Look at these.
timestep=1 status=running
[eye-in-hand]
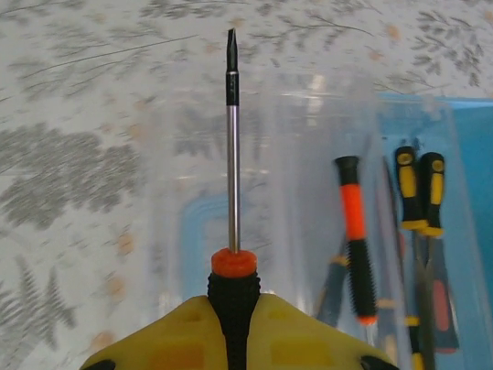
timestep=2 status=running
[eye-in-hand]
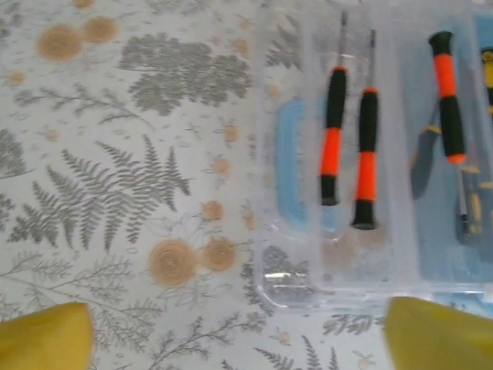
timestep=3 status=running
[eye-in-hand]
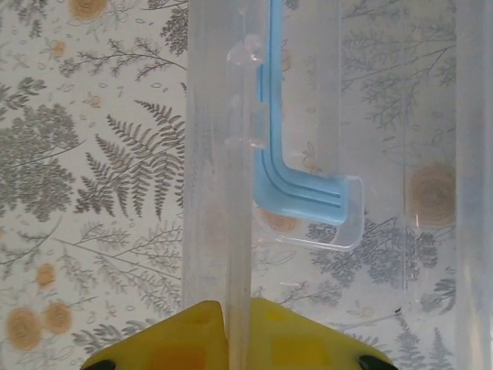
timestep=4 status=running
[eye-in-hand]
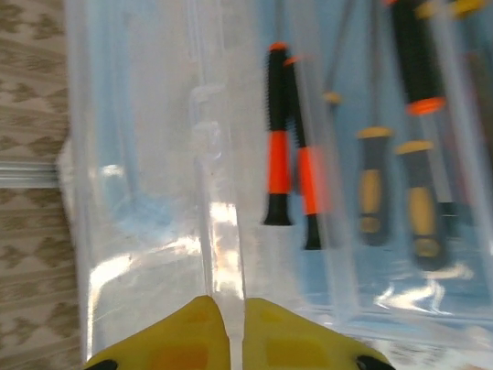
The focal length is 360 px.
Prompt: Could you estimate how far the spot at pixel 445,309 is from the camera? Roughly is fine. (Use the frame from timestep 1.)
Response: 0.30 m

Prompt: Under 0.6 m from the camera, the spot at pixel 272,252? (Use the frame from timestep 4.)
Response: yes

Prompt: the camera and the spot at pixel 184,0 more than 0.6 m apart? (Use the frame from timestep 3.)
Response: no

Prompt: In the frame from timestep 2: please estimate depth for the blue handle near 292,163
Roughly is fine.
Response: 0.35 m

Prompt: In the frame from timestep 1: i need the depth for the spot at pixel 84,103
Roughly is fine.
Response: 0.31 m

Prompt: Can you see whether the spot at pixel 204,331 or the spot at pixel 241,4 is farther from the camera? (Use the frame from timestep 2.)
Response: the spot at pixel 241,4

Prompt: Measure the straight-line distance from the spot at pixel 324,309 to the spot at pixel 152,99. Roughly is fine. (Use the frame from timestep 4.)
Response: 0.27 m

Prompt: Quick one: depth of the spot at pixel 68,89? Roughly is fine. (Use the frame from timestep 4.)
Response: 0.63 m

